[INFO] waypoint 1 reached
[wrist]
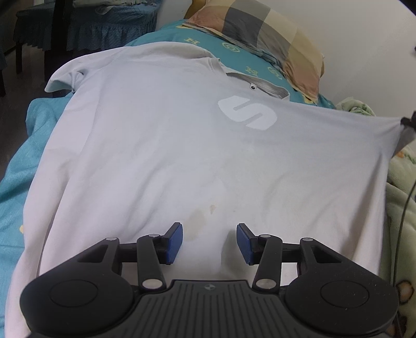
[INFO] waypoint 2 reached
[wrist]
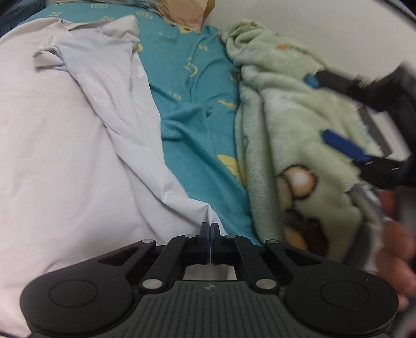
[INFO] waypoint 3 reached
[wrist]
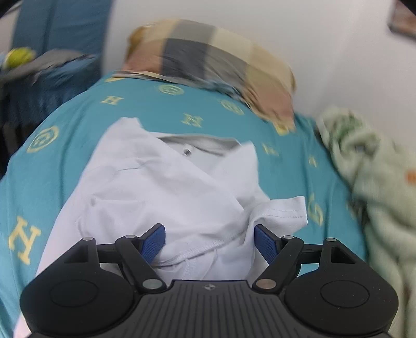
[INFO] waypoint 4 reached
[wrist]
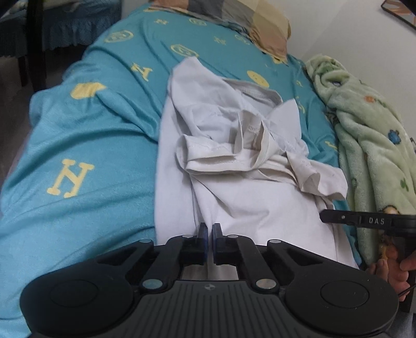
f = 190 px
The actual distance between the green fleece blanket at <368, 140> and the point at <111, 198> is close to 0.58 metres.
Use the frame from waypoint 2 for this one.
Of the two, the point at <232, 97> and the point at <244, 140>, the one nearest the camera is the point at <244, 140>.
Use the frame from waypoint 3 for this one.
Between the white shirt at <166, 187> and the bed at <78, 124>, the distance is 0.27 metres.
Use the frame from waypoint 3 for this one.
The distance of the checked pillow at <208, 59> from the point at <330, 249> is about 0.74 metres.
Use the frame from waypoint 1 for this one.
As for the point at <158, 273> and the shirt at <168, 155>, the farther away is the shirt at <168, 155>.
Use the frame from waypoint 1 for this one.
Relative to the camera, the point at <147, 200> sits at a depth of 0.16 metres.
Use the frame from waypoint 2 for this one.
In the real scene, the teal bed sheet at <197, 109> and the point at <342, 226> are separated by 0.29 metres, point to point.
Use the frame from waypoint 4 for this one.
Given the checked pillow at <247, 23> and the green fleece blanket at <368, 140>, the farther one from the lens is the checked pillow.
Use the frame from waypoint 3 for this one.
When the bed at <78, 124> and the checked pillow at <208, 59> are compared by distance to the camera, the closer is the bed.
